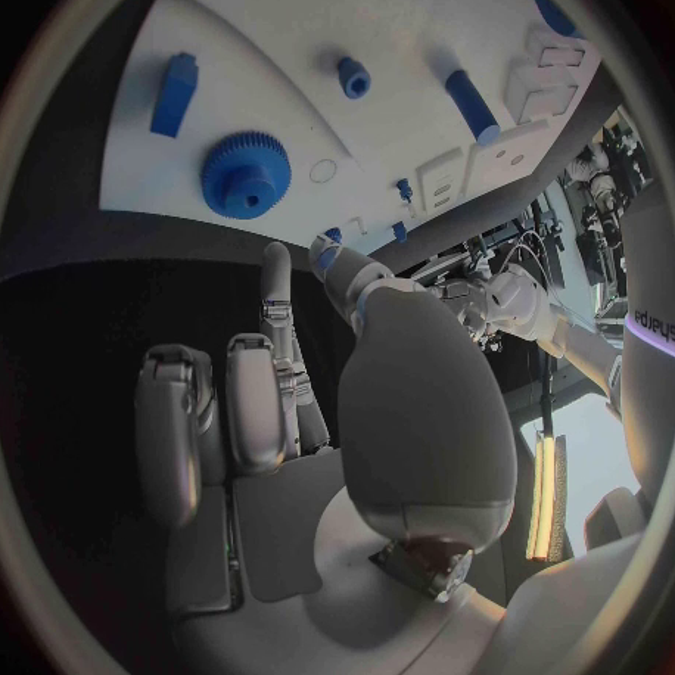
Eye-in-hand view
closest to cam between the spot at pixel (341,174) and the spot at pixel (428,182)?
spot at pixel (341,174)
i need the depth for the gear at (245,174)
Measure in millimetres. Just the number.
97
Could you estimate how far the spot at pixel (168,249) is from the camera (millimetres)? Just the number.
145
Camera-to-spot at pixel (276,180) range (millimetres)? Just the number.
118
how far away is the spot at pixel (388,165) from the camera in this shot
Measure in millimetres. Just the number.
160
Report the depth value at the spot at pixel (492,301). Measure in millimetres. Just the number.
279
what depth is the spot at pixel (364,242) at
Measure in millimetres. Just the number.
325
